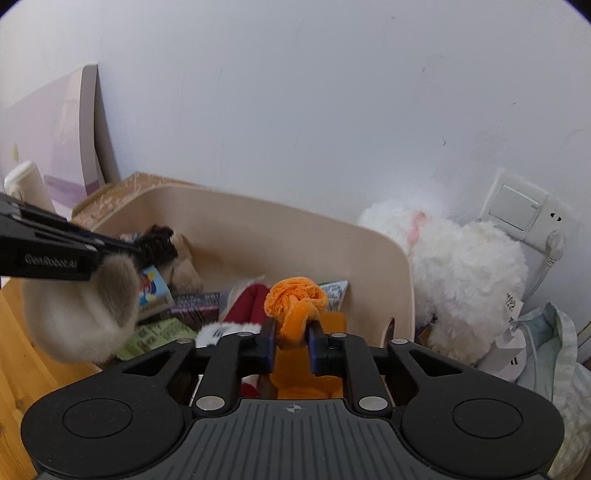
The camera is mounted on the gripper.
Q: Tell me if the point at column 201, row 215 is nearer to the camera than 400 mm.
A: yes
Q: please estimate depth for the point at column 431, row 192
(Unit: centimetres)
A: approximately 34.5 cm
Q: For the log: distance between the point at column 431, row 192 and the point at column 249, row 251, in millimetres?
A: approximately 258 mm
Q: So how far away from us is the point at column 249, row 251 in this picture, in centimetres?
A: approximately 31.3 cm
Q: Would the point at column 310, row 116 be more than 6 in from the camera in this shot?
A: yes
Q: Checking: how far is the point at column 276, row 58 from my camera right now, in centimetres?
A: approximately 30.8 cm
